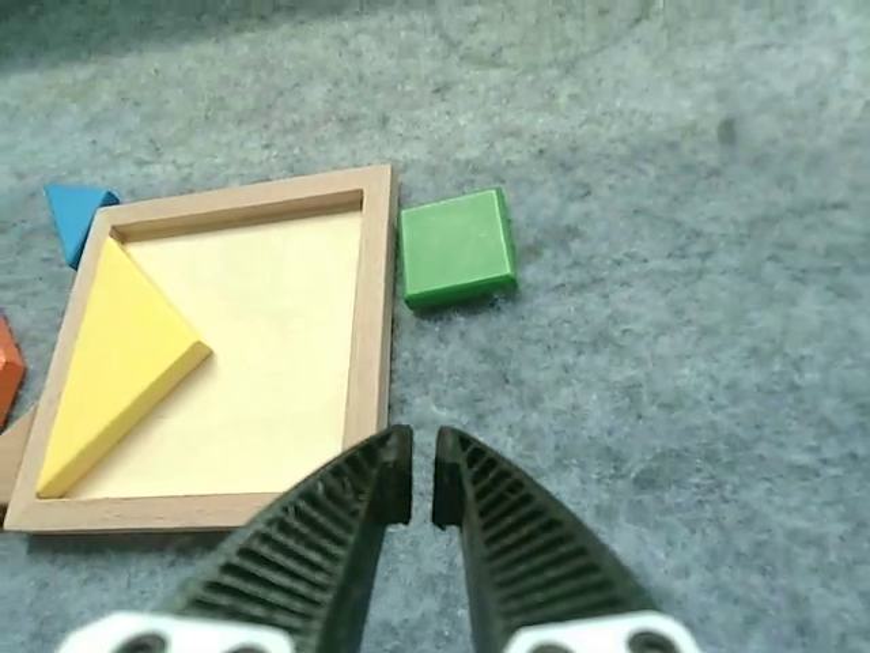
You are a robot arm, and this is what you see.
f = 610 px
Q: Panning which way, left or right, would be a mistake if you want the yellow triangle at (137, 347) centred in the shot?
A: right
Q: If a line-scan sensor read this frame column by column starting from the right edge, which would it capture first, the light-blue triangle at (74, 204) or the green square at (457, 241)?
A: the green square
Q: If the yellow triangle at (137, 347) were moved halfway toward the green square at (457, 241), would it then be left of the green square at (457, 241) in the camera's view?
A: yes
Q: If you slide a sheet of paper up over the printed photo from its bottom edge, which of the light-blue triangle at (74, 204) or the yellow triangle at (137, 347) gets hidden first?
A: the yellow triangle
